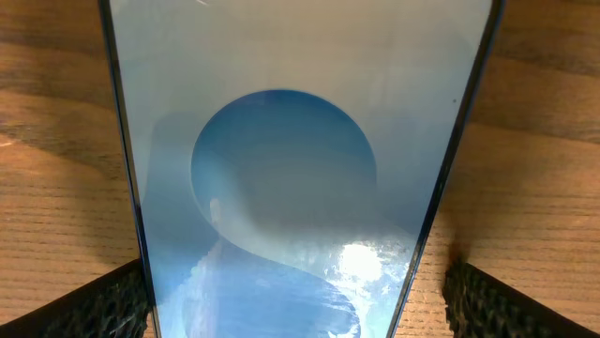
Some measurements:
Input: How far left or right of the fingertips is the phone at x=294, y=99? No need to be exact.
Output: Left 1 millimetre
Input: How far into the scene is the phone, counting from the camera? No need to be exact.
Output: 73 millimetres
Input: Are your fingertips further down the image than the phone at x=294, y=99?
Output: Yes
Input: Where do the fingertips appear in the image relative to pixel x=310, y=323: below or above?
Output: Above
